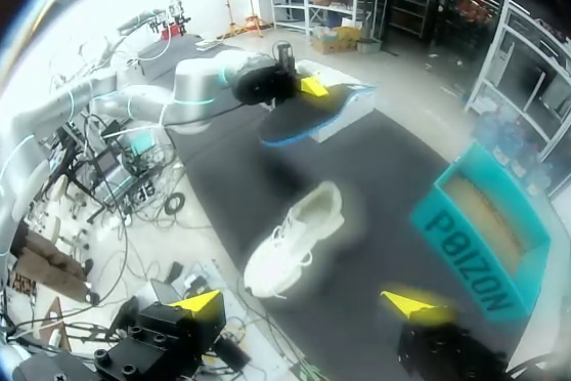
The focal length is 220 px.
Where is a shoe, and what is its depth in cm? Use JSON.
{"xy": [275, 264], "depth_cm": 40.9}
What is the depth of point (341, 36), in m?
2.361
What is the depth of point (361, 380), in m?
0.359
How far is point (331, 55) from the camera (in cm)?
260.3
